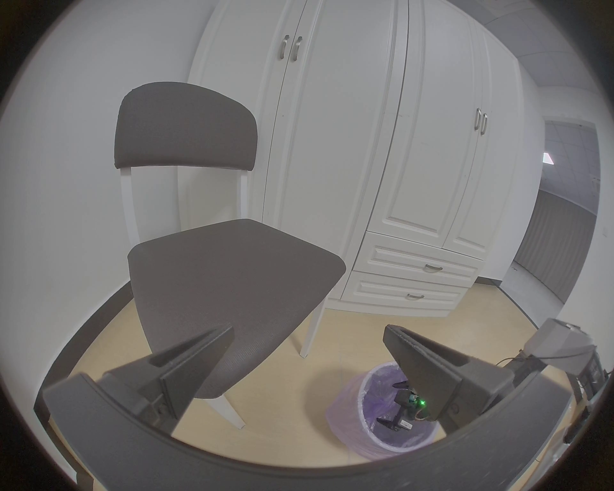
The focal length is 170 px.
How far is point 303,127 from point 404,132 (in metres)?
0.351

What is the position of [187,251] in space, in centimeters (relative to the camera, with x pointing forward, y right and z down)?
(28.9, -23.7, 0.9)

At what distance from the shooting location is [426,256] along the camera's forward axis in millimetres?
645

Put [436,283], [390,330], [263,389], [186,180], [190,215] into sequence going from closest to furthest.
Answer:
[390,330] → [263,389] → [186,180] → [190,215] → [436,283]

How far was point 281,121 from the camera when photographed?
1.531 ft

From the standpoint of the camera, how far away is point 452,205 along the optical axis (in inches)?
21.49

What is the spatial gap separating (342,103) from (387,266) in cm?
65.0

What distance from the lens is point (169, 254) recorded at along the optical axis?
26.6 centimetres

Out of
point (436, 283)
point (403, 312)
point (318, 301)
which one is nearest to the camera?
point (318, 301)

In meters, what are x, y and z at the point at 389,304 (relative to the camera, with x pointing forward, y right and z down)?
(0.786, 0.433, 0.306)

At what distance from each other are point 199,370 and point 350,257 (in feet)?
2.158

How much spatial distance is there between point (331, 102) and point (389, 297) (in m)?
0.865

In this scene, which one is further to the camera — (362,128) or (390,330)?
(362,128)

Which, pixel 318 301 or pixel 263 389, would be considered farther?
pixel 263 389

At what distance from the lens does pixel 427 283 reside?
712 mm

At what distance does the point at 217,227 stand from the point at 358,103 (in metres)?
0.588

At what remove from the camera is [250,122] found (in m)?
0.416

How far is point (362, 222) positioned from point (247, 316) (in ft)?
1.750

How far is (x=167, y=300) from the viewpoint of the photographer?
0.576 ft

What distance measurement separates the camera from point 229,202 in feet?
1.936

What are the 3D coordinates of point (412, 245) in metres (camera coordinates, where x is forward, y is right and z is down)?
(0.626, 0.445, -0.006)

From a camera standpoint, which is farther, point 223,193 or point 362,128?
point 223,193

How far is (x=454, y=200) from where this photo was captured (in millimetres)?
536
